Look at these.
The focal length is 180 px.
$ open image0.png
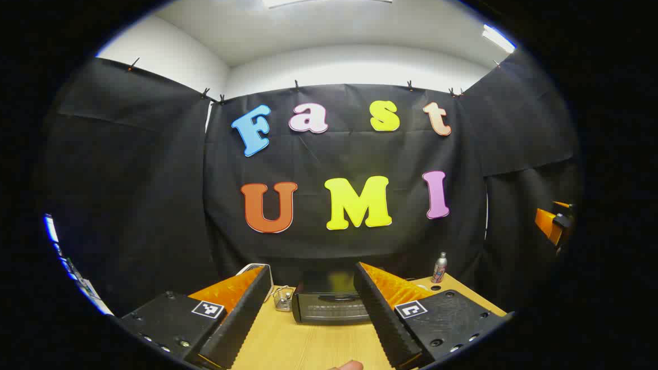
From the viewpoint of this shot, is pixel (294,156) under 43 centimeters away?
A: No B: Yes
A: No
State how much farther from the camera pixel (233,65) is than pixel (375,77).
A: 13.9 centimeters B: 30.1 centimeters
B: 30.1 centimeters
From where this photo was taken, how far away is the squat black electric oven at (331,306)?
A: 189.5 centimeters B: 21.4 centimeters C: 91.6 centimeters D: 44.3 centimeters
D: 44.3 centimeters
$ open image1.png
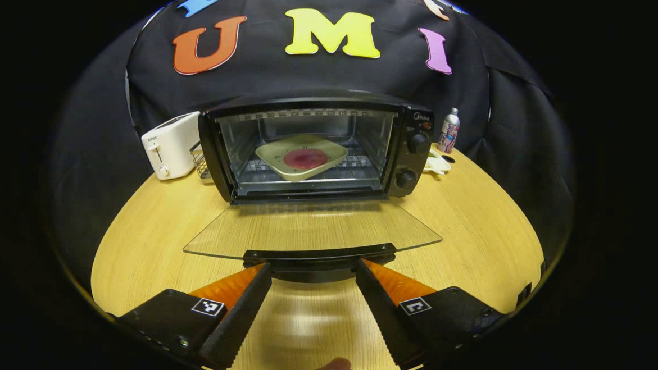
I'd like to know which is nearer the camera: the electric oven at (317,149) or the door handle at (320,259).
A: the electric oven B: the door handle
B: the door handle
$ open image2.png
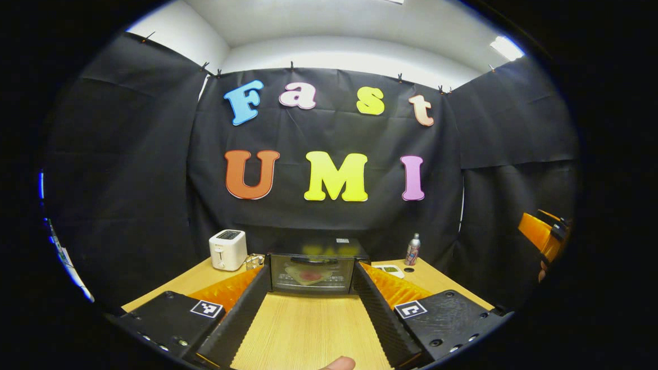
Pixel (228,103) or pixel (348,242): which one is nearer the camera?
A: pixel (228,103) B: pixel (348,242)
B: pixel (348,242)
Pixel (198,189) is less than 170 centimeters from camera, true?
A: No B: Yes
B: Yes
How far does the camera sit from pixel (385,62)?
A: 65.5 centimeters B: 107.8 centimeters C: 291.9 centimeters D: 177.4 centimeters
B: 107.8 centimeters
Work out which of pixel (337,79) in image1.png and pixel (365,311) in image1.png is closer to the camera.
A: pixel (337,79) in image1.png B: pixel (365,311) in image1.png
B: pixel (365,311) in image1.png
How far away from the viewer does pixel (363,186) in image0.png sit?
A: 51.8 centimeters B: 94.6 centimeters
B: 94.6 centimeters
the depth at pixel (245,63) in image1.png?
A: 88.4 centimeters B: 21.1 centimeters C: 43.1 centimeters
C: 43.1 centimeters
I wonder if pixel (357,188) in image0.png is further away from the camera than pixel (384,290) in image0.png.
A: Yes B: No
A: Yes
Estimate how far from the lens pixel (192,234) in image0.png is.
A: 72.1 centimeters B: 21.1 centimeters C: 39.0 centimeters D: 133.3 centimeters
A: 72.1 centimeters
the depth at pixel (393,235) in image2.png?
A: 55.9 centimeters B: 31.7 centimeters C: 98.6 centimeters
C: 98.6 centimeters
